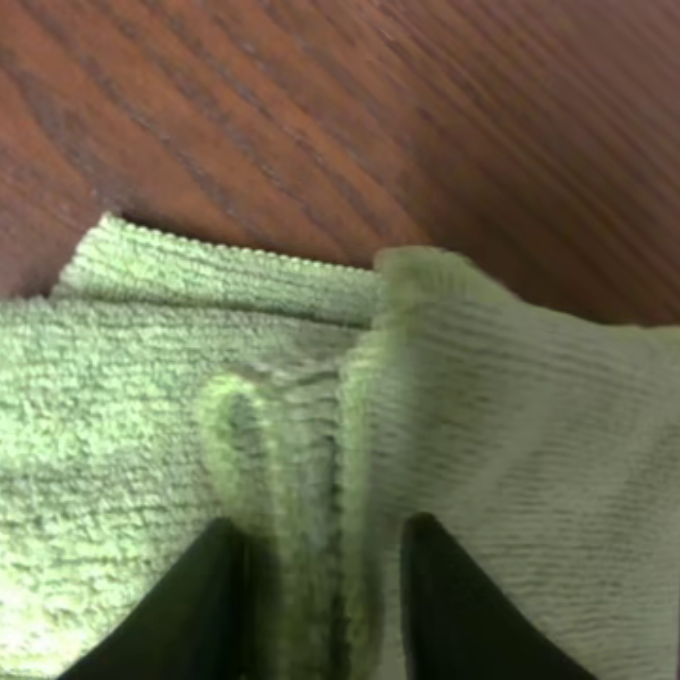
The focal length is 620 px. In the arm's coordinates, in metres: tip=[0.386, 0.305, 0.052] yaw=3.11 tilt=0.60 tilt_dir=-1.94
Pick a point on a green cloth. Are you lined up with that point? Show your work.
Green cloth: at (286, 393)
Where the gripper would land, going straight down: (263, 508)
Gap right in the image ~ -0.002 m
Gap up in the image ~ 0.026 m
Image right, in the arm's axes = (cos(yaw), sin(yaw)) = (cos(3.11), sin(3.11)) = (-1.000, 0.032)
Image up, in the arm's axes = (-sin(yaw), cos(yaw)) = (-0.032, -1.000)
Move = gap right * image right + gap up * image up = -0.002 * (-1.000, 0.032) + 0.026 * (-0.032, -1.000) = (0.001, -0.026) m
Goal = tip + move = (0.386, 0.305) + (0.001, -0.026) = (0.387, 0.279) m
Distance to move = sqrt(0.001**2 + (-0.026)**2) = 0.026 m
Lined up (within 0.02 m)? 0.026 >= 0.02, so no
